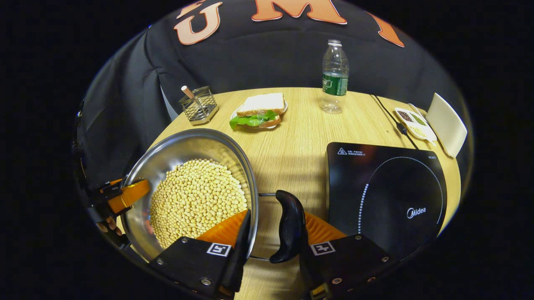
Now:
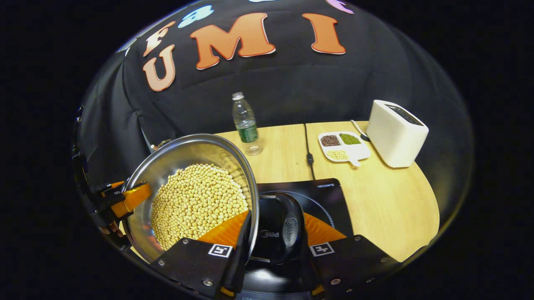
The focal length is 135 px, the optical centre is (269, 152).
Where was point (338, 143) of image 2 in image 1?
[412, 120]
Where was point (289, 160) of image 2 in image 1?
[378, 126]
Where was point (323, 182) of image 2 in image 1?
[426, 153]
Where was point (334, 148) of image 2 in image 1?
[412, 124]
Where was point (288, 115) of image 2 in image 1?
[353, 85]
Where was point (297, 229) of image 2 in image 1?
on the gripper
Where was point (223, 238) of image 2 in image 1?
on the gripper
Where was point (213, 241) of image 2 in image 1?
on the gripper
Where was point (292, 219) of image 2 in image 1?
on the gripper
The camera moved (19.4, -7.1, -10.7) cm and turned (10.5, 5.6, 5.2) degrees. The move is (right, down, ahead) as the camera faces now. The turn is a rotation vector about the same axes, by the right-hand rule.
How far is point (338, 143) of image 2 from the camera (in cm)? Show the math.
Match in image 1: (412, 120)
Lens distortion: too large to triangulate
Depth by eye ≈ 39.6 cm
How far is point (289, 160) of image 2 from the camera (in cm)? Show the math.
Match in image 1: (378, 126)
Lens distortion: too large to triangulate
Depth by eye ≈ 39.8 cm
